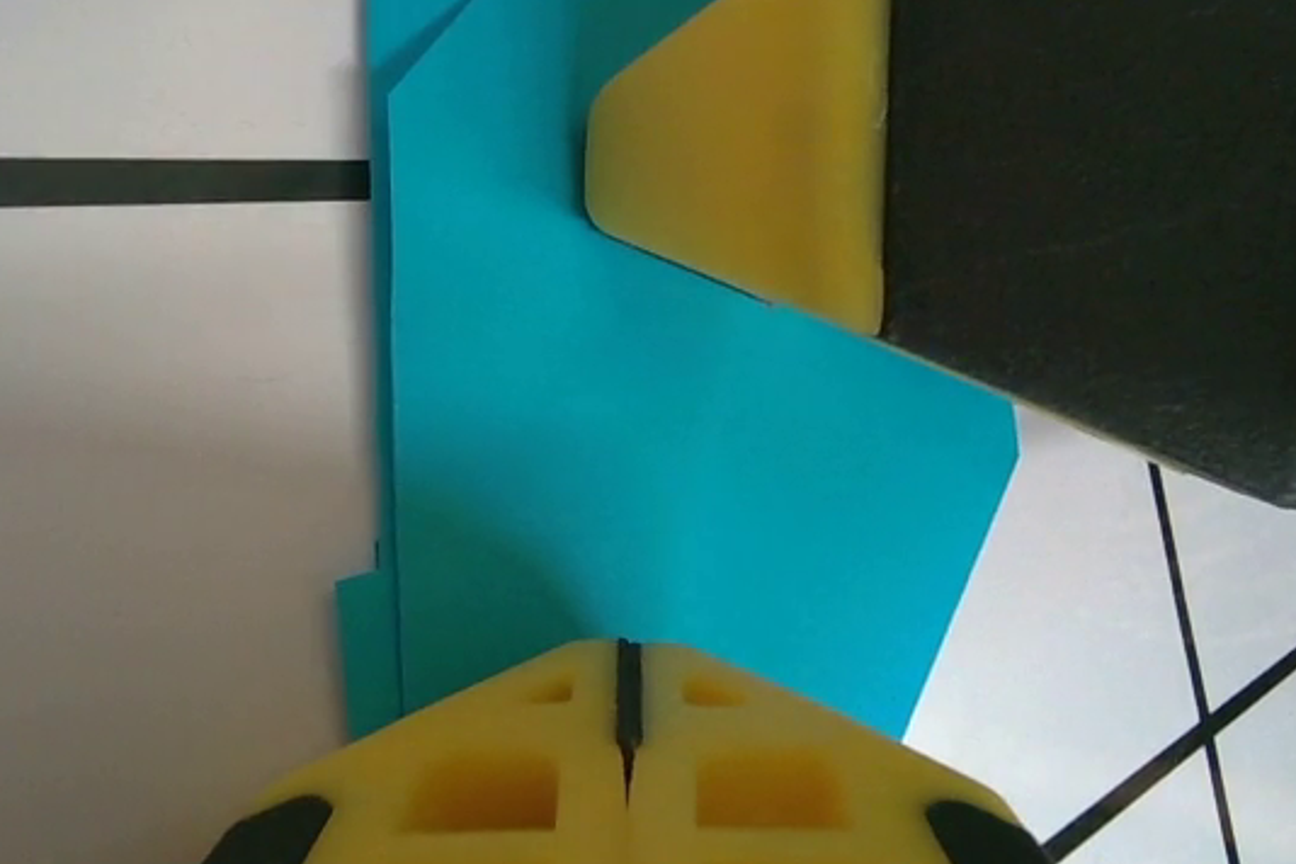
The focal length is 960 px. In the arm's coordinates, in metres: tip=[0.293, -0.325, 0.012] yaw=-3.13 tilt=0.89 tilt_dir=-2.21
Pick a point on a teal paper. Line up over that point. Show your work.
Teal paper: pixel (644, 452)
Going straight down, the gripper lands at: (595, 685)
Error right in the picture ≈ 0.005 m
Error up in the picture ≈ 0.025 m
Picture right, in the arm's axes = (cos(yaw), sin(yaw)) = (cos(-3.13), sin(-3.13)) = (-1.000, -0.012)
Picture up, in the arm's axes = (-sin(yaw), cos(yaw)) = (0.012, -1.000)
Move = error right · picture right + error up · picture up = 0.005 · (-1.000, -0.012) + 0.025 · (0.012, -1.000) = (-0.005, -0.025) m
New position = tip + move = (0.293, -0.325) + (-0.005, -0.025) = (0.288, -0.350) m
Distance to move = √((-0.005)² + (-0.025)²) = 0.025 m
Lined up before moving (within 0.02 m)? 0.025 ≥ 0.02, so no
